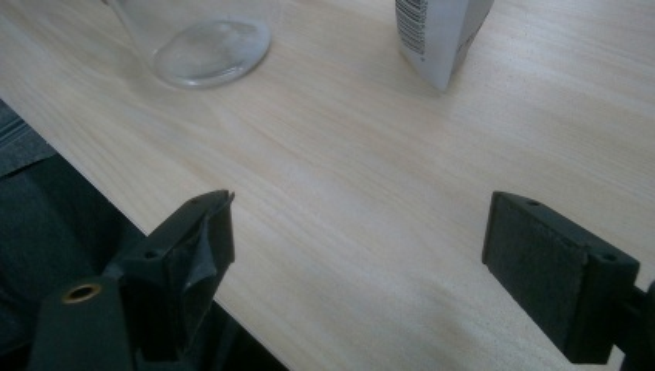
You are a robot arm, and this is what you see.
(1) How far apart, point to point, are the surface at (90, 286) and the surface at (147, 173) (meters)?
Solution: Around 0.124 meters, point to point.
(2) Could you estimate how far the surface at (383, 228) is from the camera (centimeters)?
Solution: It's 14.5 centimeters away.
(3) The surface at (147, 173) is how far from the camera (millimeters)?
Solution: 172 millimeters from the camera.
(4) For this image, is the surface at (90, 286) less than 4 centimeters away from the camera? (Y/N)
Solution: N
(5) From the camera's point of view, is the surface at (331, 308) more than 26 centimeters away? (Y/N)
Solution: N
